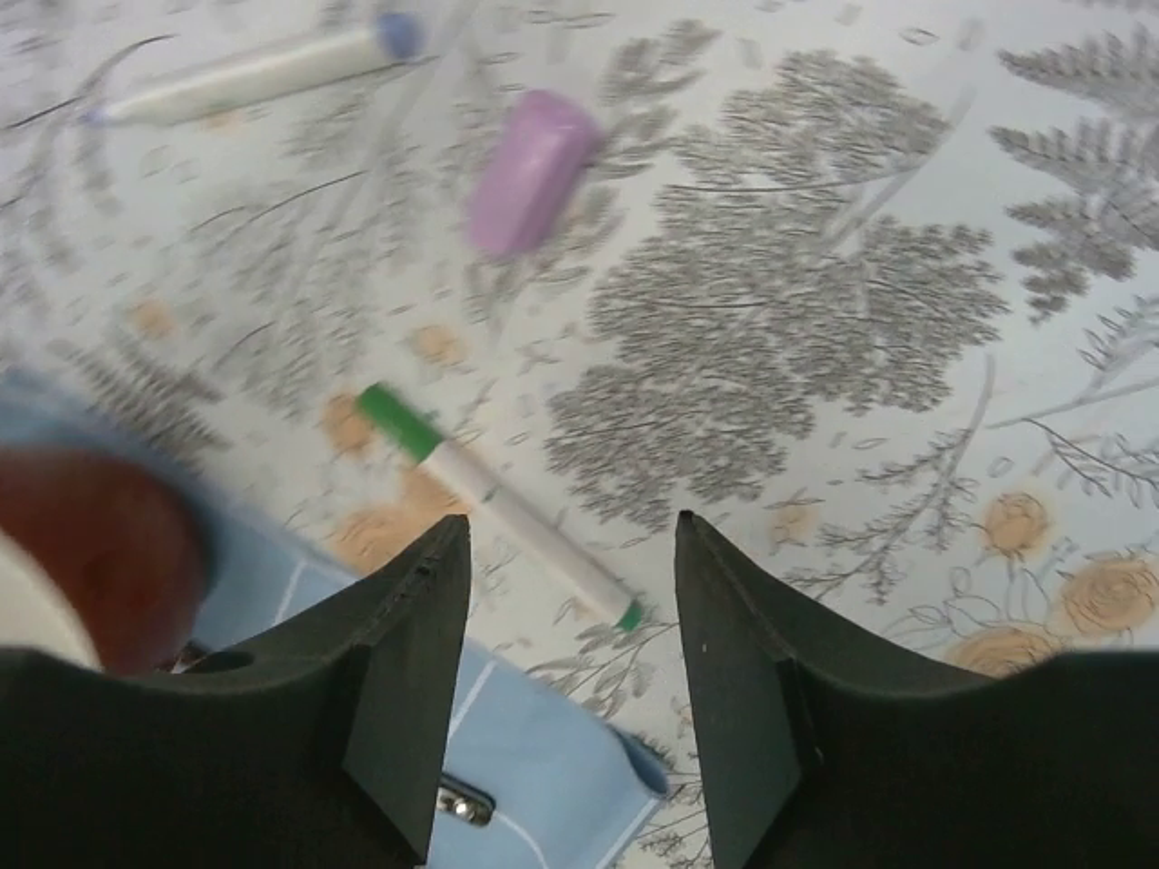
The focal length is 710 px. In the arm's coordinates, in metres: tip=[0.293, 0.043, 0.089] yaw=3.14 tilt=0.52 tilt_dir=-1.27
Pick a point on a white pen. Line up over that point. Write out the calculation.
White pen: at (296, 64)
Where the gripper would land: (624, 404)
Gap right in the picture: about -0.098 m
Gap up in the picture: about 0.100 m
Picture right, in the arm's axes = (cos(yaw), sin(yaw)) = (cos(3.14), sin(3.14)) = (-1.000, 0.002)
Picture up, in the arm's axes = (-sin(yaw), cos(yaw)) = (-0.002, -1.000)
Move = gap right * picture right + gap up * picture up = -0.098 * (-1.000, 0.002) + 0.100 * (-0.002, -1.000) = (0.098, -0.100) m
Target = tip + move = (0.293, 0.043) + (0.098, -0.100) = (0.391, -0.057) m
Distance to move = sqrt(0.098^2 + (-0.100)^2) = 0.140 m
Lined up before moving (within 0.02 m)? 0.140 >= 0.02, so no
